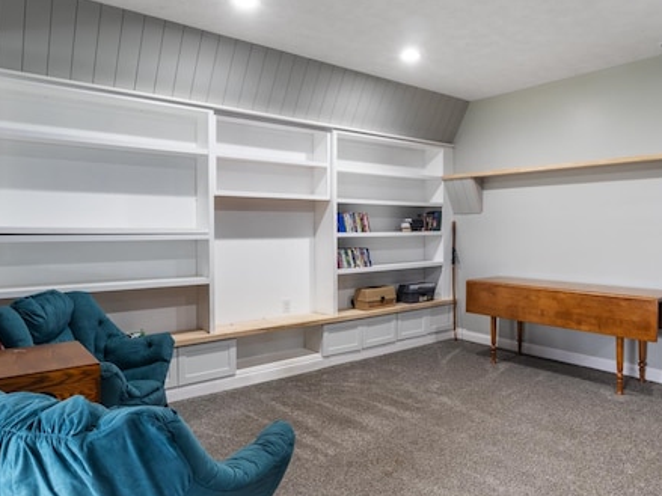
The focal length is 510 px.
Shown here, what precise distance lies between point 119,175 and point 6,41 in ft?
3.47

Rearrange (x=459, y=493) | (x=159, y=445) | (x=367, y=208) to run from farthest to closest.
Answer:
(x=367, y=208) → (x=459, y=493) → (x=159, y=445)

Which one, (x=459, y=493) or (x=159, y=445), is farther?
(x=459, y=493)

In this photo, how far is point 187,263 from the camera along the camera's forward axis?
4069 millimetres

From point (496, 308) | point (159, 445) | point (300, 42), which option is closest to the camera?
point (159, 445)

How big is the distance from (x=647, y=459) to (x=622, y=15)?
260 cm

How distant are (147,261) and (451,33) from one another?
272 cm

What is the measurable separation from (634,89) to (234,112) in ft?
10.4

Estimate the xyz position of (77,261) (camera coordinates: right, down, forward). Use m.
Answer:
(-1.71, 0.09, 3.61)

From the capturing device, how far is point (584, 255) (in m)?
4.29

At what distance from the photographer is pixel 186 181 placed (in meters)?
4.05

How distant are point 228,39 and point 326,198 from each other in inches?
60.8

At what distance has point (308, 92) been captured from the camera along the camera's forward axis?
13.8 feet

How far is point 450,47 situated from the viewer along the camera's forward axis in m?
3.63

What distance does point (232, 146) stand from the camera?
4.27m

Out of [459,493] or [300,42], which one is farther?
[300,42]

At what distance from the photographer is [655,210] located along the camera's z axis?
150 inches

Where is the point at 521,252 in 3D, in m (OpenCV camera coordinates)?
(1.82, 0.04, 4.77)

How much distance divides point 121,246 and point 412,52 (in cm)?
256

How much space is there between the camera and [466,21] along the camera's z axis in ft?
10.4

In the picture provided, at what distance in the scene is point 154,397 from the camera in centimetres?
268

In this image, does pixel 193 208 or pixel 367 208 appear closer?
pixel 193 208

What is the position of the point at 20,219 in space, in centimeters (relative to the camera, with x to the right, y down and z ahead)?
(-196, -19, 340)
